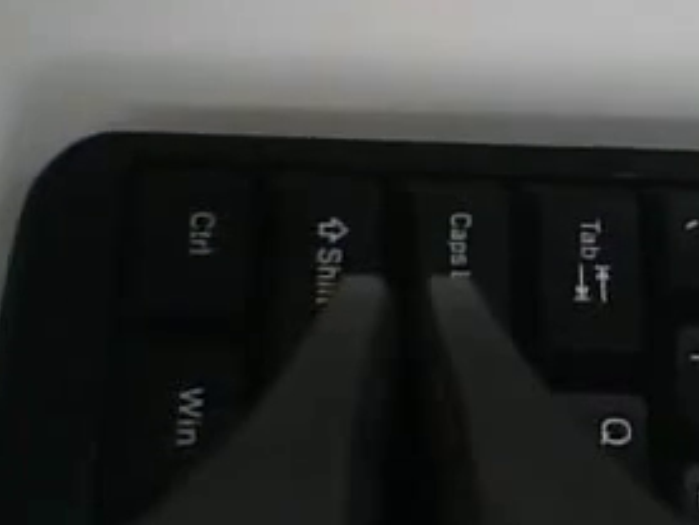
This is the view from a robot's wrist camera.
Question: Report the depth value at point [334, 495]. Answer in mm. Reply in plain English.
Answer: 81mm from the camera.

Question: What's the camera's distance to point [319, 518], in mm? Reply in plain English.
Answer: Roughly 78mm.

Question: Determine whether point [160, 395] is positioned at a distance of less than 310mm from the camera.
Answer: Yep.

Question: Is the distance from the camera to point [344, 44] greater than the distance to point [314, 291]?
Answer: Yep.

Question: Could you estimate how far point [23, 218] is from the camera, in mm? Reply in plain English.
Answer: It's 184mm away.

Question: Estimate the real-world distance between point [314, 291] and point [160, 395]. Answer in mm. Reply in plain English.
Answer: roughly 25mm

